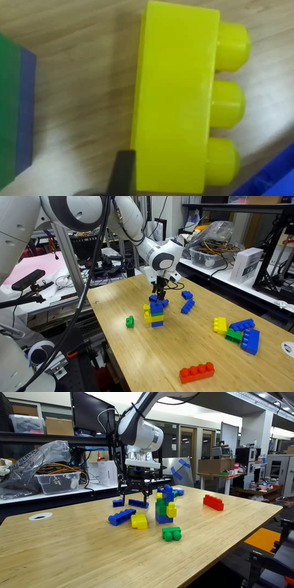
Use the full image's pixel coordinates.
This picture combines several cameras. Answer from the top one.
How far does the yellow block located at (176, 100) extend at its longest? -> About 90 millimetres.
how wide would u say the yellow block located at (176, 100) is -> About 55 millimetres.
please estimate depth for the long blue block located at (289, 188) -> About 198 millimetres.
